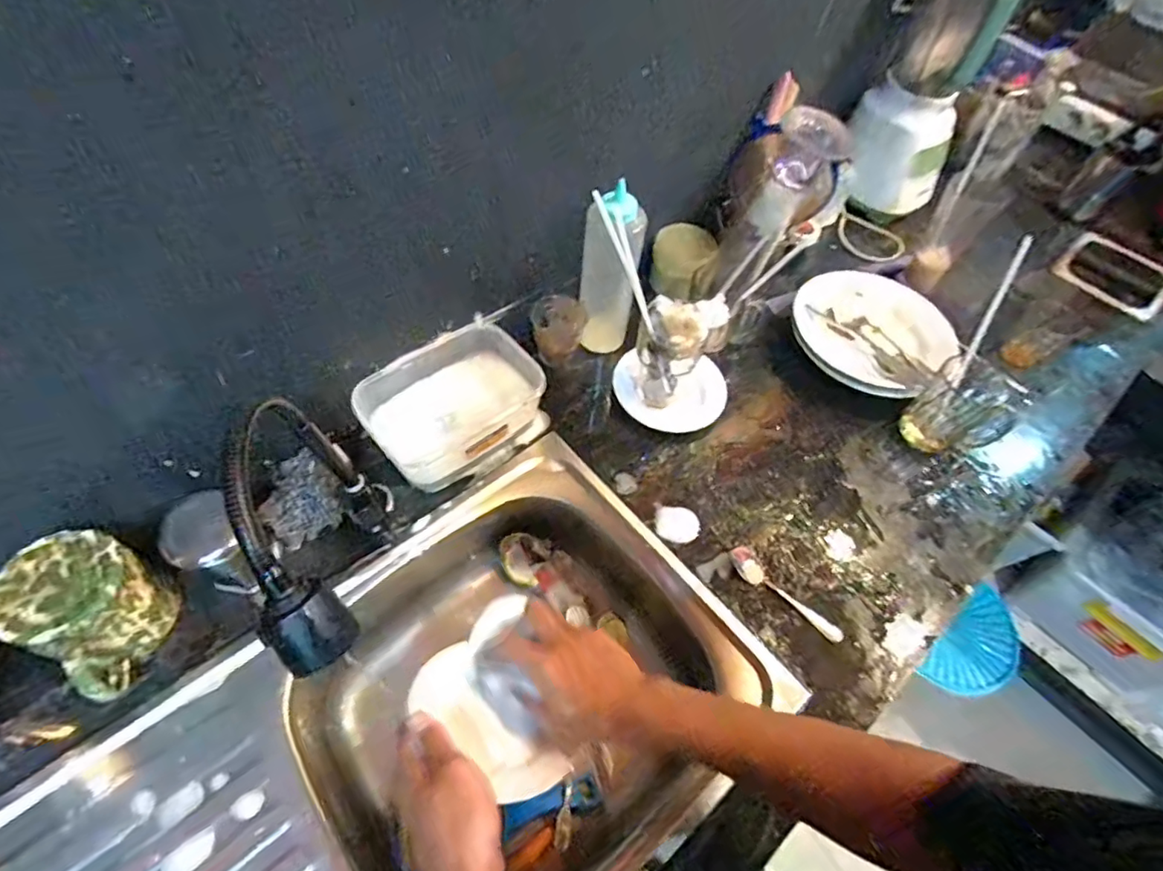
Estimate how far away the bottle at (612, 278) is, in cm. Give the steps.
Opposite edges: (619, 180), (615, 351)
Real size ≈ 21.9 cm
Apparent size = √((619 - 615)² + (351 - 180)²) = 171 px
Focal length ≈ 570 px
Depth = focal length × real size / apparent size = 570 × 21.9 / 171 = 73.0 cm
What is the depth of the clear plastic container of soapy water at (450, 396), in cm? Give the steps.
Opposite edges: (381, 451), (536, 361)
Real size ≈ 21.4 cm
Apparent size = √((536 - 381)² + (451 - 361)²) = 179 px
Depth = focal length × real size / apparent size = 570 × 21.4 / 179 = 68.1 cm
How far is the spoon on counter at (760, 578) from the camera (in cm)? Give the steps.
Opposite edges: (731, 550), (835, 643)
Real size ≈ 15.1 cm
Apparent size = √((835 - 731)² + (643 - 550)²) = 140 px
Depth = focal length × real size / apparent size = 570 × 15.1 / 140 = 61.5 cm
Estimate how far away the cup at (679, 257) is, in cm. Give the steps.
Opposite edges: (683, 222), (683, 300)
Real size ≈ 11.6 cm
Apparent size = 300 - 222 = 78 px
Depth = focal length × real size / apparent size = 570 × 11.6 / 78 = 84.8 cm
